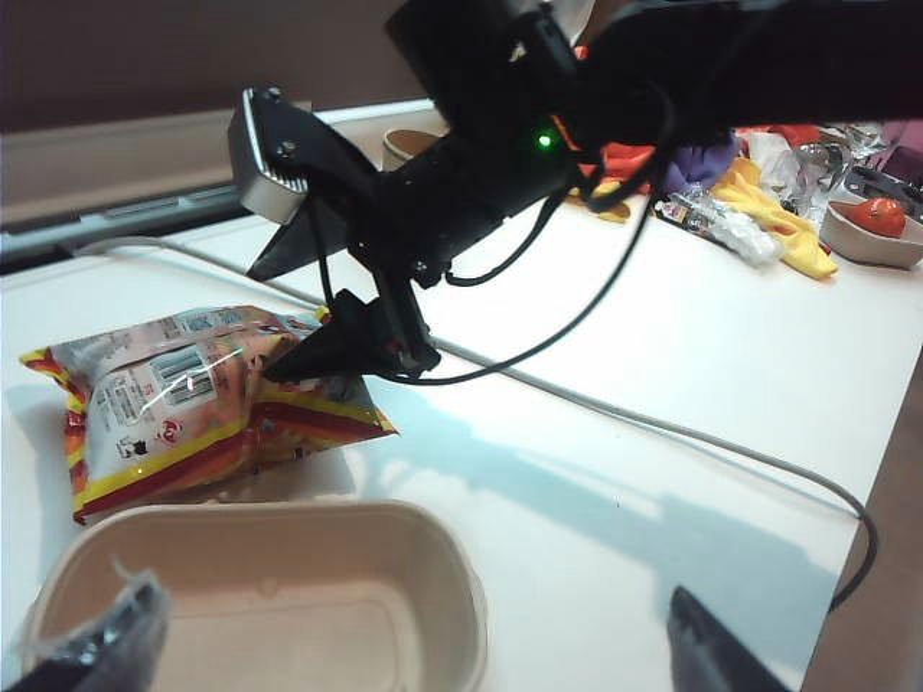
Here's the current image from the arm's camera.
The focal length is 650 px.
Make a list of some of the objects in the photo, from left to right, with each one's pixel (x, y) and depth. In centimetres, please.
- beige rectangular tray: [380, 596], 35.5 cm
- clear plastic package: [710, 216], 87.4 cm
- yellow cloth: [739, 188], 94.9 cm
- beige bowl: [850, 241], 94.0 cm
- red tomato: [881, 216], 95.5 cm

